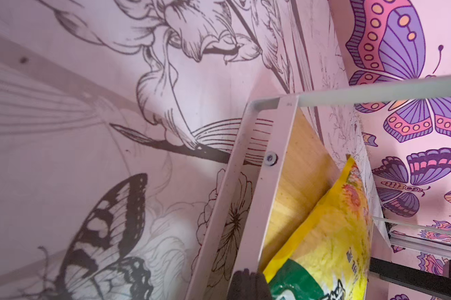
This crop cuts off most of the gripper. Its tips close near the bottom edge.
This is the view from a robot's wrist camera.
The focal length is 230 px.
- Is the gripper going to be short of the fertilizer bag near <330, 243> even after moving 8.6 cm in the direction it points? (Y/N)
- N
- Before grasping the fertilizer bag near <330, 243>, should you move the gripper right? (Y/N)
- Y
